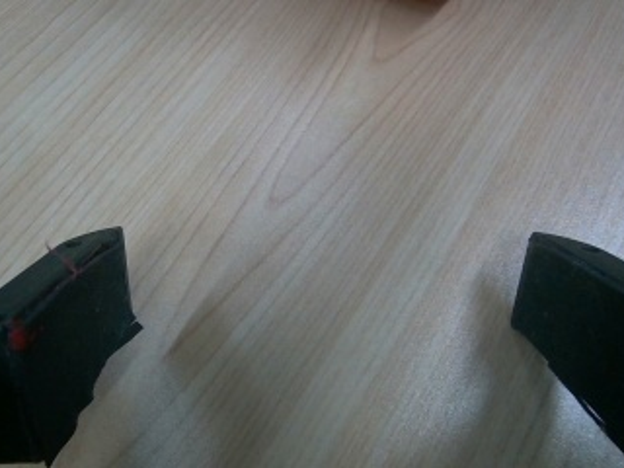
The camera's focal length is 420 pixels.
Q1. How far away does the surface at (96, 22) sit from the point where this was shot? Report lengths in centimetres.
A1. 16.1 centimetres

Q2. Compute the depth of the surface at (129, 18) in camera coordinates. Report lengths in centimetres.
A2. 15.9 centimetres

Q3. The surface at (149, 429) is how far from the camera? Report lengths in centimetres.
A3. 9.8 centimetres

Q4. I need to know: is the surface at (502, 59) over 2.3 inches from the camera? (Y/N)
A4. Y

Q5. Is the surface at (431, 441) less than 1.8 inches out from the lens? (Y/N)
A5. N

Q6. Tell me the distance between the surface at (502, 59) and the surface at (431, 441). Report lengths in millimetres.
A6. 111 millimetres

